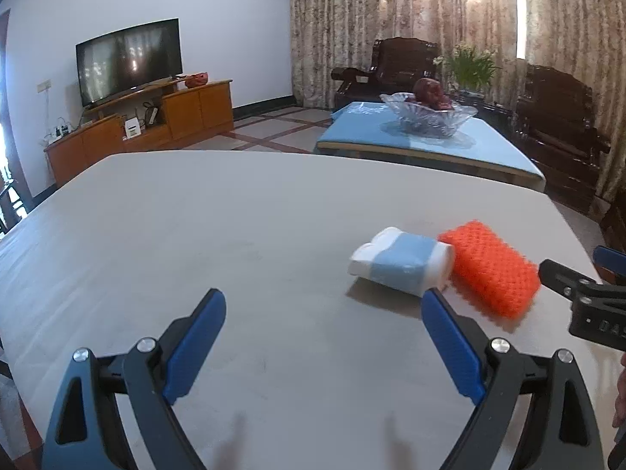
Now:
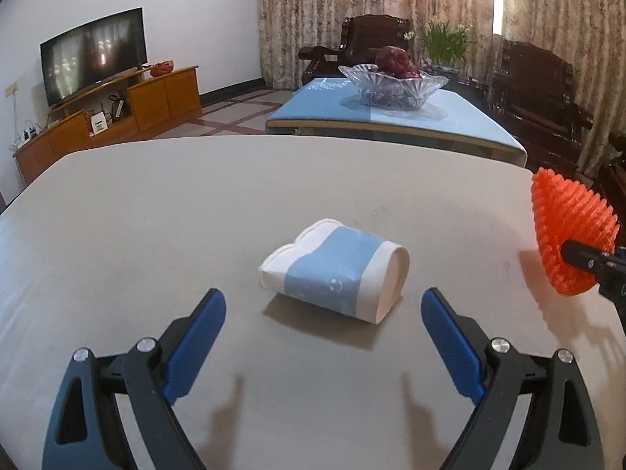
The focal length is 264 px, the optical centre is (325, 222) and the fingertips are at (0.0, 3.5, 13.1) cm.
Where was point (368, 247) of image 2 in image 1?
[427, 246]
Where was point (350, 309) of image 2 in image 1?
[416, 289]
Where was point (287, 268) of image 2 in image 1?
[372, 258]
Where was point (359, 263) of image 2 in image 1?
[423, 255]
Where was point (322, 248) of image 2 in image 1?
[393, 246]
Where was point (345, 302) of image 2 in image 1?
[415, 282]
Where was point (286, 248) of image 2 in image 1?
[367, 245]
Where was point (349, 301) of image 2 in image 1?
[417, 281]
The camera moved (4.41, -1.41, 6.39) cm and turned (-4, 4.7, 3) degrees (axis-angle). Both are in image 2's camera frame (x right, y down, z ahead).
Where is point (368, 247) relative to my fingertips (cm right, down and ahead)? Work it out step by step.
Match in image 1: (427, 246)
Lens distortion: too large to triangulate
Estimated depth ≈ 15.3 cm
Right of the camera = (x - centre x) * depth / focal length = (368 - 325) * 15.3 / 264 = 2.5 cm
Down from the camera = (y - centre y) * depth / focal length = (247 - 222) * 15.3 / 264 = 1.4 cm
Offset = (right, down, depth) - fingertips = (2.5, 1.4, 15.3) - (0.0, 3.5, 13.1) = (2.5, -2.1, 2.2) cm
Between the fingers? no
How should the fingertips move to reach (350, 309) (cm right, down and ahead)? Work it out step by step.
Match in image 1: (416, 289)
Lens distortion: small
With the camera's turn undone = (416, 289) rotated by (4, -4.7, -3) degrees = (394, 264)
Disparity in y = 264 - 309 = -45 px
Pixels from centre = 264 - 222 = 42 px
Depth = (focal length * move down - pixels from centre * move ahead) / disparity = (264 * (-1.41) - 42 * 6.39) / (-45) = (-372.24 - 268.38) / (-45) = -640.62 / (-45) = 14.2 cm
Right of the camera ≈ 1.4 cm
Down from the camera ≈ 4.9 cm
Offset = (right, down, depth) - fingertips = (1.4, 4.9, 14.2) - (0.0, 3.5, 13.1) = (1.4, 1.4, 1.1) cm
Between the fingers? maybe
